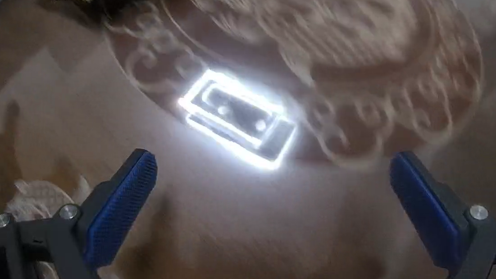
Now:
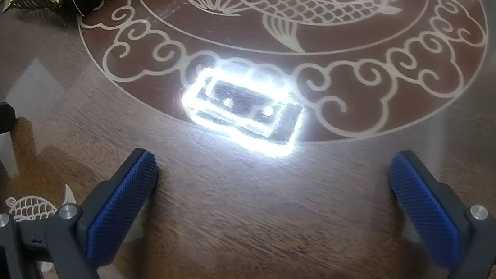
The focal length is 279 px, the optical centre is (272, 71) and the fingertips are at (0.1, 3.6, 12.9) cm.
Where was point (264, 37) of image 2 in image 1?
[279, 64]
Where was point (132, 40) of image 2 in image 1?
[156, 49]
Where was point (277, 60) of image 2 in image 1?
[289, 88]
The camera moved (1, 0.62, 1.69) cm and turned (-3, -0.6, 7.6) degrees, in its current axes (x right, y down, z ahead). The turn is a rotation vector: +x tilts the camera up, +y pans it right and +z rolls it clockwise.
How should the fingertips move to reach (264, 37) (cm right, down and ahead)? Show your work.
In image 1: (279, 64)
Lens distortion: small
With the camera's turn undone = (279, 64) rotated by (3, 0.6, -7.6) degrees = (280, 48)
Parallax in x = 280 - 264 = 16 px
Pixels from centre = 280 - 272 = 8 px
Depth = (focal length · move right - pixels from centre · move ahead) / parallax = (279 · 1 - 8 · 1.69) / 16 = (279 - 13.52) / 16 = 265.48 / 16 = 16.6 cm
Right of the camera = (x - centre x) · depth / focal length = (264 - 272) · 16.6 / 279 = -0.5 cm
Down from the camera = (y - centre y) · depth / focal length = (37 - 71) · 16.6 / 279 = -2.0 cm
From the fingertips = (right, down, depth) - fingertips = (-0.5, -2.0, 16.6) - (0.1, 3.6, 12.9) = (-0.6, -5.6, 3.7) cm
Would closing now pinch that exact spot? no
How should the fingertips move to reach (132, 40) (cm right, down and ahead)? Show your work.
In image 1: (156, 49)
Lens distortion: too large to triangulate
Depth by eye ≈ 16.3 cm
Right of the camera ≈ -9.0 cm
Down from the camera ≈ -2.0 cm
From the fingertips = (right, down, depth) - fingertips = (-9.0, -2.0, 16.3) - (0.1, 3.6, 12.9) = (-9.1, -5.6, 3.4) cm
Would closing now pinch that exact spot? no
